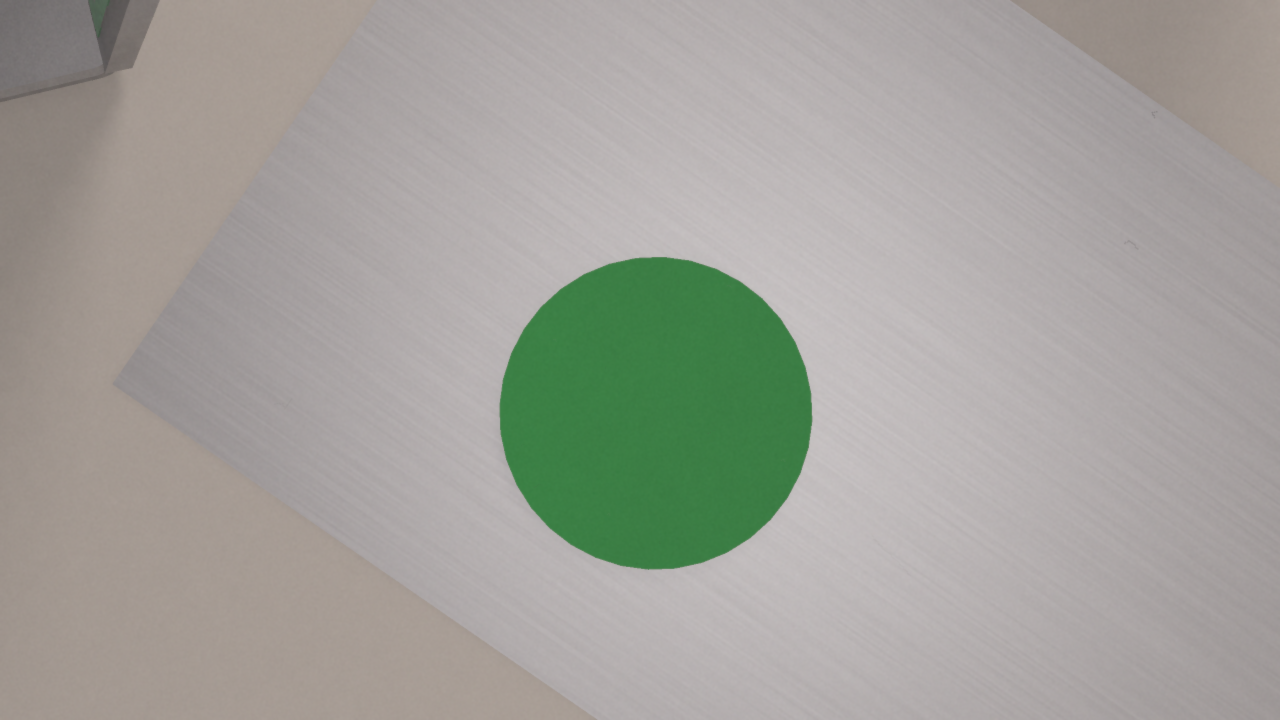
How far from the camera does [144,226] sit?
2.605 ft

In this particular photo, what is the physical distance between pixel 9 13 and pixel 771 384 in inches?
9.53

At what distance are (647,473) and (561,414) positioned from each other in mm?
30

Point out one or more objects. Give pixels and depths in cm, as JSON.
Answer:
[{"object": "coaster", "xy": [655, 413], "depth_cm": 79.0}]

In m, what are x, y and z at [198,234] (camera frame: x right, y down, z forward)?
(-0.128, -0.036, 0.794)

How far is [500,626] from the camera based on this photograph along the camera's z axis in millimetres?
796

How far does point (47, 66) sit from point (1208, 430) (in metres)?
0.350

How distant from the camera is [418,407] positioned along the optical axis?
795 millimetres

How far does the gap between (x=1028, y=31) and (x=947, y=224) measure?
2.38 inches

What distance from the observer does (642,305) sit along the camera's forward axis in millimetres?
790

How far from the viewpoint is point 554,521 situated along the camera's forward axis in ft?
2.596

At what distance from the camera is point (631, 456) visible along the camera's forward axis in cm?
79.1

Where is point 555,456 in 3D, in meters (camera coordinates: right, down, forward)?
(-0.024, 0.028, 0.791)

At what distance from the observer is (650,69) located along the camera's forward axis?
792 millimetres

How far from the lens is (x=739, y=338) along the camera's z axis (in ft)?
2.592
